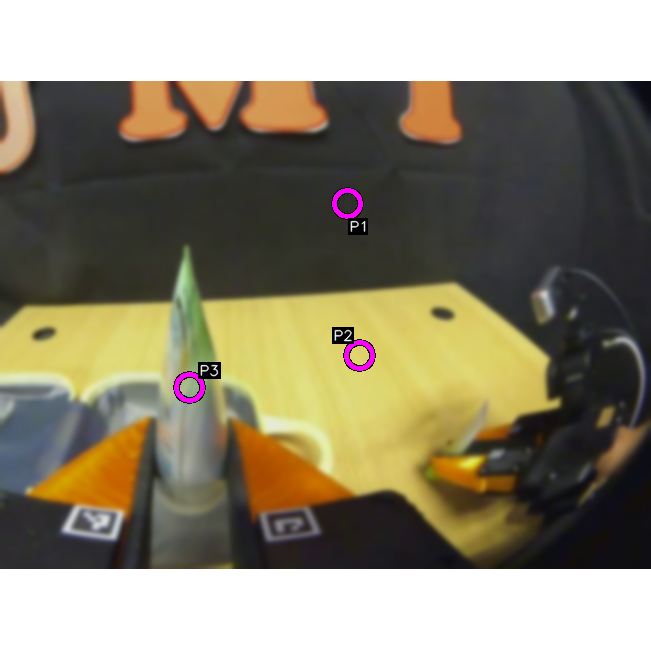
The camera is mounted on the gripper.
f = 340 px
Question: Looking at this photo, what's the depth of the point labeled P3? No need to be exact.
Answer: About 10 cm.

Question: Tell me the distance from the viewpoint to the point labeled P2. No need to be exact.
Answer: About 60 cm.

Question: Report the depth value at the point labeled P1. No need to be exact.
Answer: About 65 cm.

